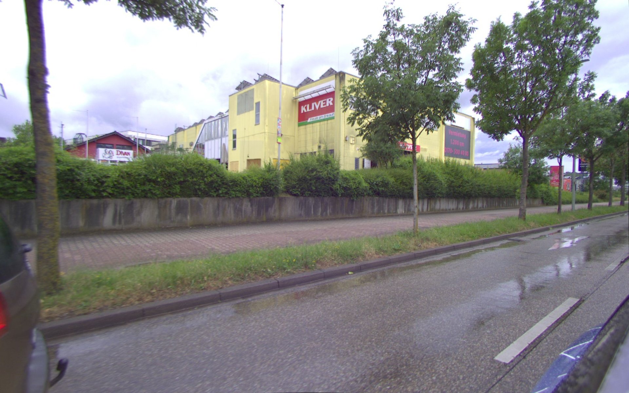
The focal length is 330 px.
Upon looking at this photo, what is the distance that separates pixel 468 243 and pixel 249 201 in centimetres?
763

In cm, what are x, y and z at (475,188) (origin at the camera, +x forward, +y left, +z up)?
(2346, -1192, 28)

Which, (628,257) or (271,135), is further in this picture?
(271,135)

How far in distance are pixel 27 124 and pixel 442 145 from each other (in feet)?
294

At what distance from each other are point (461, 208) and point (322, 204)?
13.4 metres

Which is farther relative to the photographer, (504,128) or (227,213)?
(504,128)

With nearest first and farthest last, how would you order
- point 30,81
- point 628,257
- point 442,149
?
point 30,81, point 628,257, point 442,149

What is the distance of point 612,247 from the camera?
31.7 ft

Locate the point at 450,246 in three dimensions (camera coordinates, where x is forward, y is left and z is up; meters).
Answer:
(9.04, -3.91, -1.44)

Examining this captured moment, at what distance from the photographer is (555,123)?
19.0 metres

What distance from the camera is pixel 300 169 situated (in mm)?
14280

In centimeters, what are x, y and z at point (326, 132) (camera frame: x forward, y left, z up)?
(3122, -157, 559)

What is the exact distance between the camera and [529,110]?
14330mm

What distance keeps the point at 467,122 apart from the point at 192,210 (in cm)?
4470

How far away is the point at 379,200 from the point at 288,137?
1857 centimetres

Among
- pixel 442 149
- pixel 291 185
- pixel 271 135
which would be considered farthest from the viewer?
pixel 442 149

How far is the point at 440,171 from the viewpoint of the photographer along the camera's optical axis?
2052 cm

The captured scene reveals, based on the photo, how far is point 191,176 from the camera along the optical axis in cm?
1086

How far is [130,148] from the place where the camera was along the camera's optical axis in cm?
5046

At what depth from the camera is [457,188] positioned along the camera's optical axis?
72.3ft

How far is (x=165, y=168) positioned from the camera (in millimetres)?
10325

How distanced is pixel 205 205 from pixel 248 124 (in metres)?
24.7

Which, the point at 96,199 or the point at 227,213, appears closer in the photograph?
the point at 96,199
